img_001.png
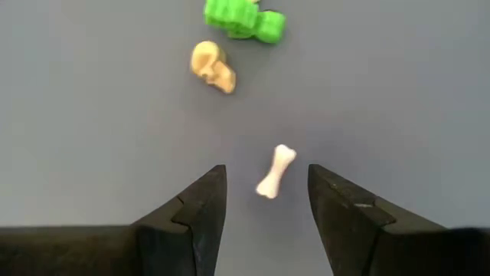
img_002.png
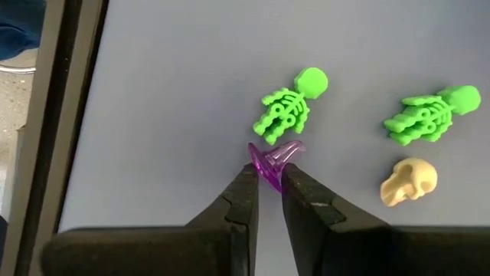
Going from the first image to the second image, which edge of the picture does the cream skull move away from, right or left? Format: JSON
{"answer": "left"}
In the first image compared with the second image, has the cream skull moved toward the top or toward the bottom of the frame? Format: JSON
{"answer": "toward the top"}
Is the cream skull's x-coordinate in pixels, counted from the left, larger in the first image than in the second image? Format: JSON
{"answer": "no"}
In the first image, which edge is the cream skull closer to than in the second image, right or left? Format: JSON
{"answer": "left"}
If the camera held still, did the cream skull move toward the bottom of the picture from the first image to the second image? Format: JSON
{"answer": "yes"}
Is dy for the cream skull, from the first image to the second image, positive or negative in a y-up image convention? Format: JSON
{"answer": "negative"}
